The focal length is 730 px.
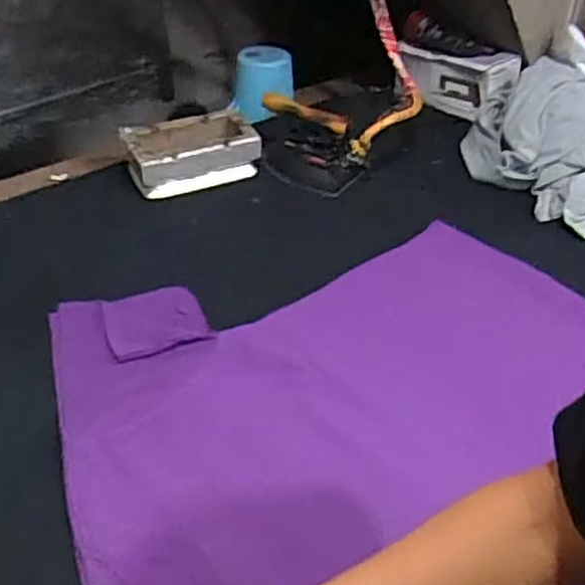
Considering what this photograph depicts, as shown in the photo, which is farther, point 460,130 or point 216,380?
point 460,130

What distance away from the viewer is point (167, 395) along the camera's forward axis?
881 mm

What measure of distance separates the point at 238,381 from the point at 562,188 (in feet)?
2.138

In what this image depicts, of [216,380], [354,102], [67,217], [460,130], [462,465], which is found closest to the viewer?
[462,465]

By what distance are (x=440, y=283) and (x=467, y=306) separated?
51 mm

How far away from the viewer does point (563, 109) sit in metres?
1.215

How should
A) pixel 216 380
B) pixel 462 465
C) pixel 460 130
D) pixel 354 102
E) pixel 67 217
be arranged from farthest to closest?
pixel 354 102, pixel 460 130, pixel 67 217, pixel 216 380, pixel 462 465

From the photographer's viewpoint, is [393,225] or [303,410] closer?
[303,410]

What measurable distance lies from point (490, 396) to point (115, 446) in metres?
0.440

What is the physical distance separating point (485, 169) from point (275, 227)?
0.385 meters

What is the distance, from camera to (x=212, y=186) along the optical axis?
127.3 centimetres

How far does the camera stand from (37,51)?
60.07 inches

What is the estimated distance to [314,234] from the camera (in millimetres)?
1264

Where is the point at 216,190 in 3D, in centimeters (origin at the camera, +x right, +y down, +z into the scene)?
(-13.1, -17.7, 126.8)

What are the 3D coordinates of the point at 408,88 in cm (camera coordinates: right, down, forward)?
(22.3, -39.1, 137.9)

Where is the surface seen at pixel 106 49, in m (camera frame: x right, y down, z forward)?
(-0.409, -0.533, 1.605)

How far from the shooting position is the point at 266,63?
1.449 meters

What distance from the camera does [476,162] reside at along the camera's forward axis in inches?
50.84

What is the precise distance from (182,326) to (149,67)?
93.8 centimetres

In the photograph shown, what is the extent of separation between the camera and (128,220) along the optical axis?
3.989 ft

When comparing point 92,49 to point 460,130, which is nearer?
point 460,130

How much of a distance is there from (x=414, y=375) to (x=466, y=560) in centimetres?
44.4

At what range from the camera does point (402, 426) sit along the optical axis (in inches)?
33.67
